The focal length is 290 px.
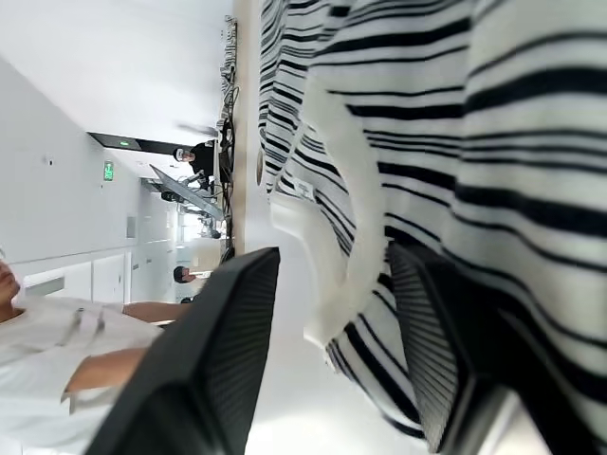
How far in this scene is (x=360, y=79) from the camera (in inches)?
4.94

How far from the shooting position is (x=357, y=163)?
13.2 centimetres

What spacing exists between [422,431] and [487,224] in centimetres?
6.4

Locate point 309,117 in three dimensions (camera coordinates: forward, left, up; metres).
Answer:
(0.158, 0.003, 0.069)

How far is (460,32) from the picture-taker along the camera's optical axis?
0.090 meters

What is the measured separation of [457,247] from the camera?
0.085 metres

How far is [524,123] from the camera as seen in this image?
0.223ft

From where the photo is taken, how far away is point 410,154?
106mm

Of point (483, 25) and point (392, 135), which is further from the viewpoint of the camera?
point (392, 135)

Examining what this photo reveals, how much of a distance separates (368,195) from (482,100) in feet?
0.183

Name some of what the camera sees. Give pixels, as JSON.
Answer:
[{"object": "white band", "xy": [368, 218]}]

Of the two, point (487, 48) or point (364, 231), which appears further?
point (364, 231)

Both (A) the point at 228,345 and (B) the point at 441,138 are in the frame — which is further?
(B) the point at 441,138

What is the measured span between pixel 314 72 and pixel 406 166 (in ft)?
0.286

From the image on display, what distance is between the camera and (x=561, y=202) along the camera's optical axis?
6.1cm

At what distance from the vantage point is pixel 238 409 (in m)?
0.069

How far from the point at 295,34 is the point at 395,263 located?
8.39 inches

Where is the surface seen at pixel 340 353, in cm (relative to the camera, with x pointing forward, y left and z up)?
(13.0, -1.2, -5.0)
